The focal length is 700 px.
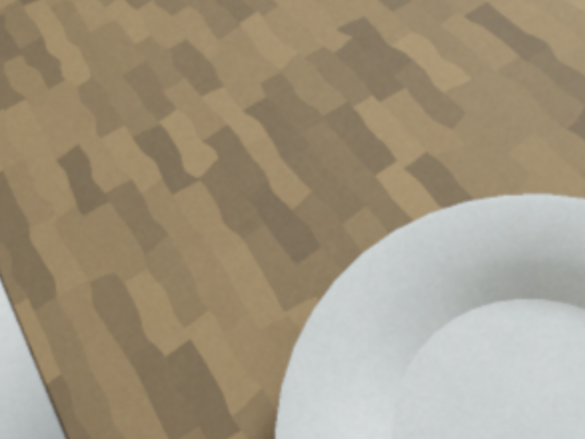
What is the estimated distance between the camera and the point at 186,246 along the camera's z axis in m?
0.266

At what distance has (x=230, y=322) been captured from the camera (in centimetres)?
24.5

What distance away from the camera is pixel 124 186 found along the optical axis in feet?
0.948

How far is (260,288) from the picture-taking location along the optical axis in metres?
0.249

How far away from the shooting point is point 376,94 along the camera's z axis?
0.284 meters

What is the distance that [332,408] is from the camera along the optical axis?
0.209 m

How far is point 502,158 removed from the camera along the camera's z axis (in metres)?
0.254

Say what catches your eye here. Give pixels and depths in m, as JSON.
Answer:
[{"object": "plate", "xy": [556, 398], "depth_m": 0.202}]
